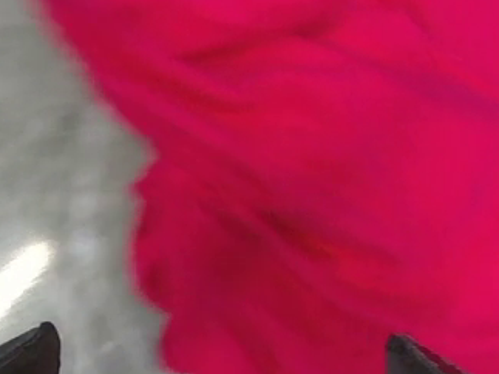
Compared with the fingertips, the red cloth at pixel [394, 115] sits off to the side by 8.2 centimetres to the right.
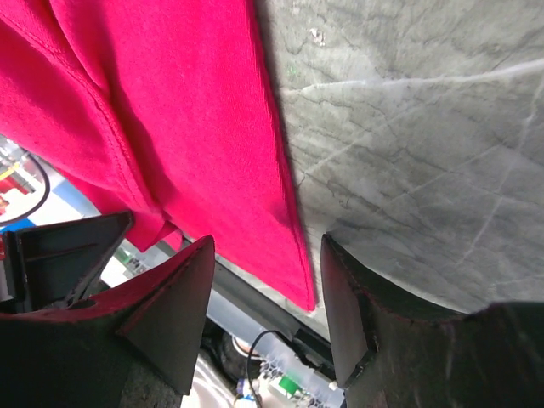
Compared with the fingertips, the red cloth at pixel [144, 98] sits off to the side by 5.4 centimetres to the left.
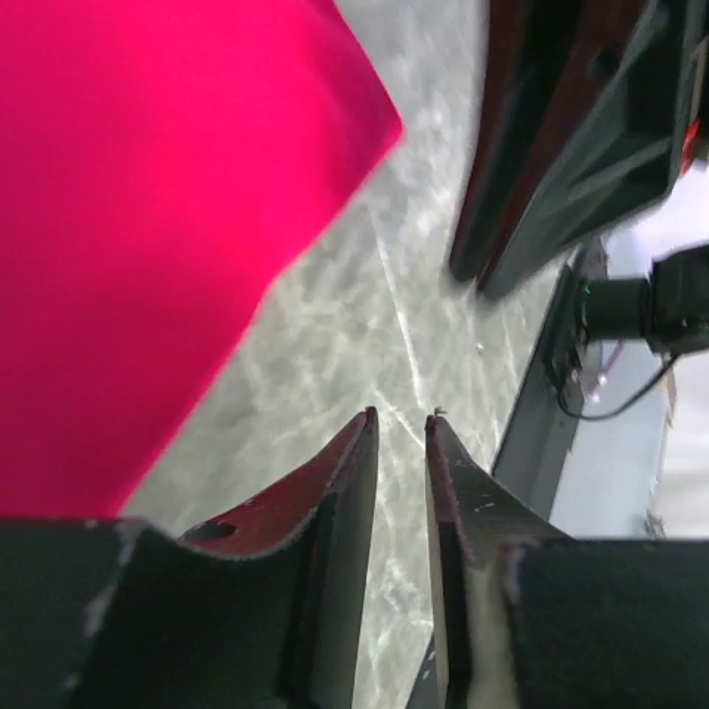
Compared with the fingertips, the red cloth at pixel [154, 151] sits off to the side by 7.8 centimetres to the left.
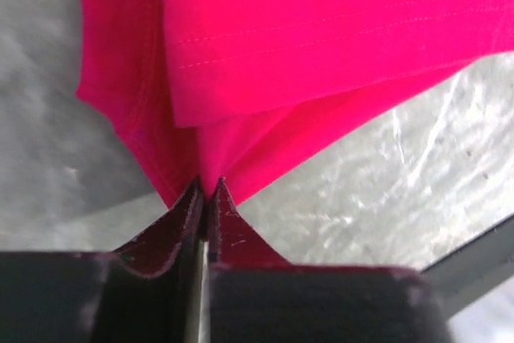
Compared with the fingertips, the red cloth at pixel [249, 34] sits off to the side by 1.3 centimetres to the right.
